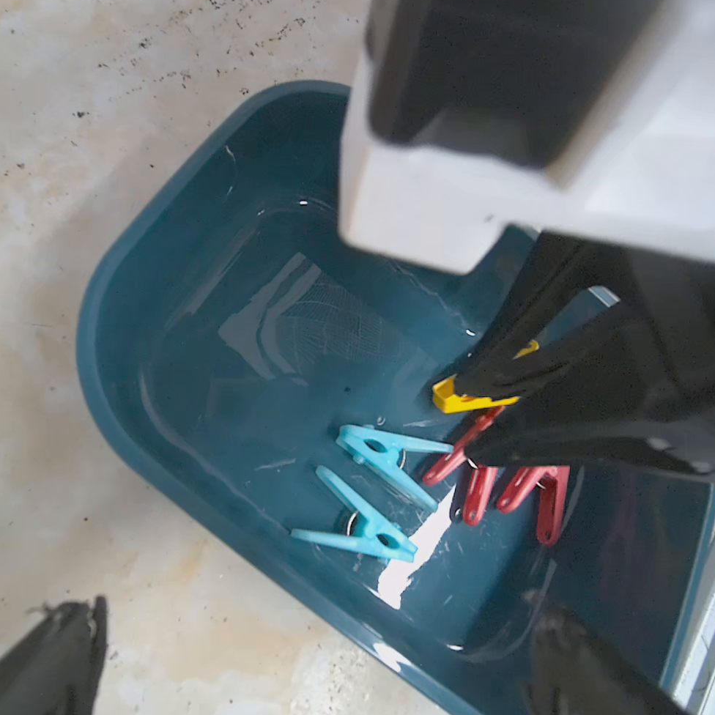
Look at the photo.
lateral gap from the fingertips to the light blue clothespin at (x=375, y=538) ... Right 3.5 cm
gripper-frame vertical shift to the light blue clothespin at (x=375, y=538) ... Down 7.9 cm
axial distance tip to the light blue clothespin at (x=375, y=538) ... 8.7 cm
